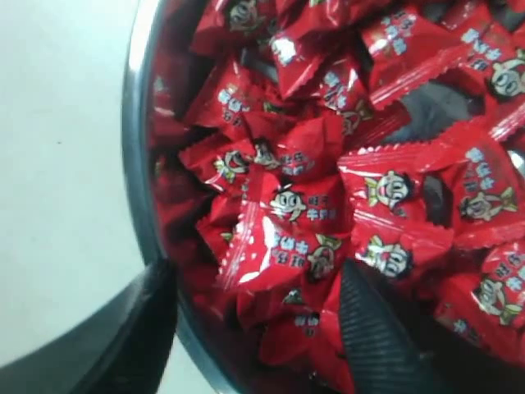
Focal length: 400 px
[request] alignment move for the red candy located at (396,40) (cm)? A rough figure will do. Tell me briefly.
[reply] Go 4 cm right and 7 cm up.
[request] In the image, to point at the cartoon-face candy located at (287,203), up or down for the end effector? Tell me briefly.
[reply] Up, toward the cartoon-face candy located at (287,203).
[request] Sideways move to line up with the cartoon-face candy located at (287,203), please. [cm] A rough figure will do. Tell me briefly.
[reply] About 1 cm right.
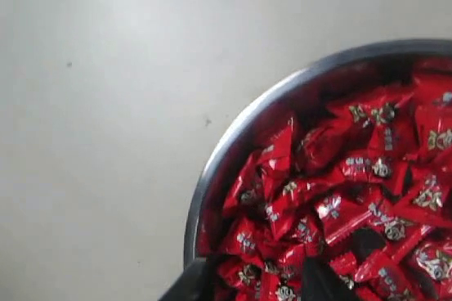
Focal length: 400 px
[request] alignment move for the bowl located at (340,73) (cm)? A rough figure will do. Tell me briefly.
[reply] Go 4 cm right and 5 cm up.
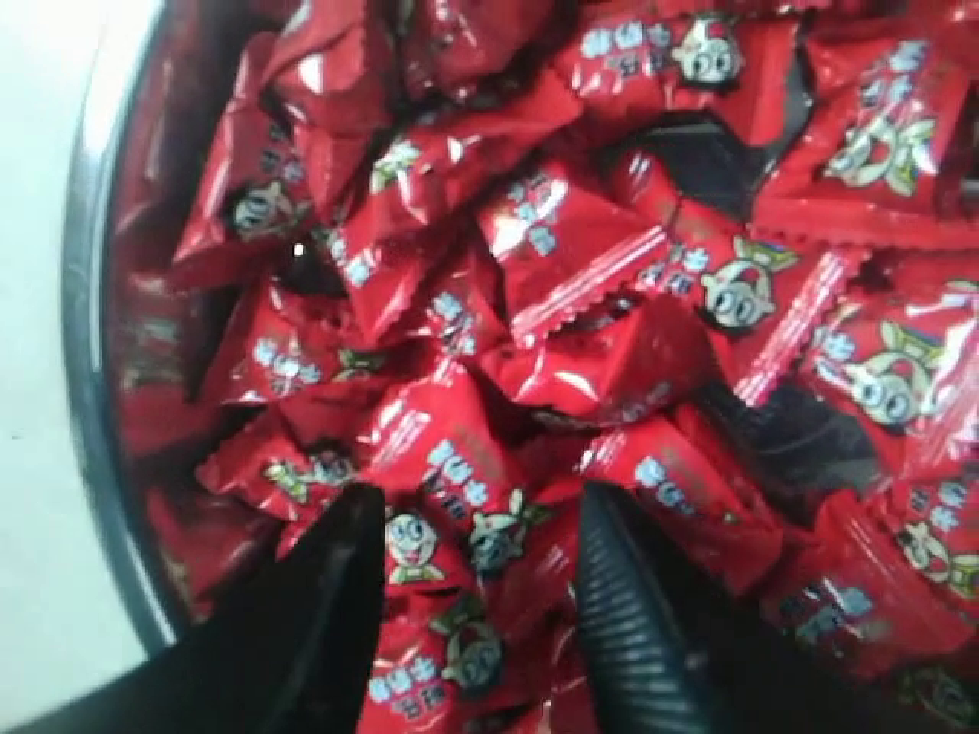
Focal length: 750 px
[request] alignment move for the cartoon-face candy located at (739,298) (cm)? A rough figure will do. Tell me briefly.
[reply] Go 4 cm right and 4 cm up.
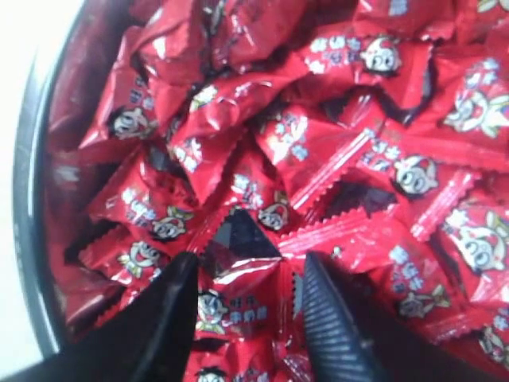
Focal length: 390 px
[request] alignment move for the cartoon-face candy located at (474,111) (cm)? A rough figure will do. Tell me briefly.
[reply] Go 6 cm right and 5 cm up.
